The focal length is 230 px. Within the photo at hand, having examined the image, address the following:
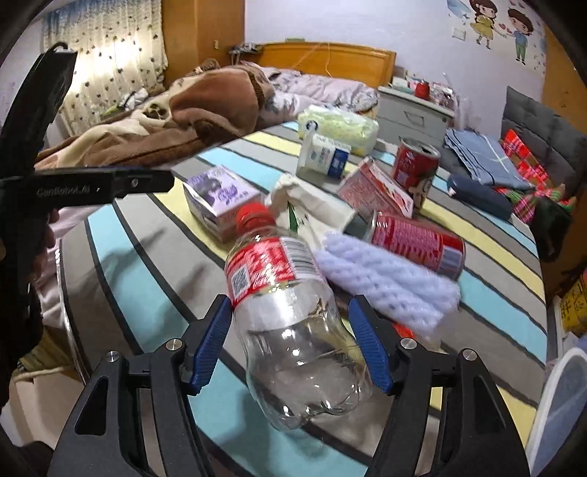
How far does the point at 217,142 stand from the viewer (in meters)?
0.590

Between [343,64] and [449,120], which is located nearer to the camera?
[449,120]

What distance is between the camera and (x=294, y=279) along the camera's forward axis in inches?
4.32

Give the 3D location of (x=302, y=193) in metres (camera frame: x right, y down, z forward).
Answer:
(0.014, -0.044, 0.198)

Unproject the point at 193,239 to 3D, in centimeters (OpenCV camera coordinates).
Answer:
(-9.1, -0.4, 20.7)

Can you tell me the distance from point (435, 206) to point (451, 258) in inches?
6.22

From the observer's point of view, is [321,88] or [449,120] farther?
[321,88]

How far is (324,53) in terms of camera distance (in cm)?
113.7

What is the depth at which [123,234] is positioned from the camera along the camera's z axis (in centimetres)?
20.8

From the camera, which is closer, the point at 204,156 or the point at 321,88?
the point at 204,156

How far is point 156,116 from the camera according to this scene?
668 millimetres

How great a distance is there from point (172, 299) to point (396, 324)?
0.166m

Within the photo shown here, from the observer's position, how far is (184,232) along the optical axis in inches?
8.37

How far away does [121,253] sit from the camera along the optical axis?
0.620ft

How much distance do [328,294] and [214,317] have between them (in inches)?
2.27

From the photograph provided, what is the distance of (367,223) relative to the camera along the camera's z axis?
21.4 centimetres

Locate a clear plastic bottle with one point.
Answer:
(290, 312)

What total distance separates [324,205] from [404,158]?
11.5 cm
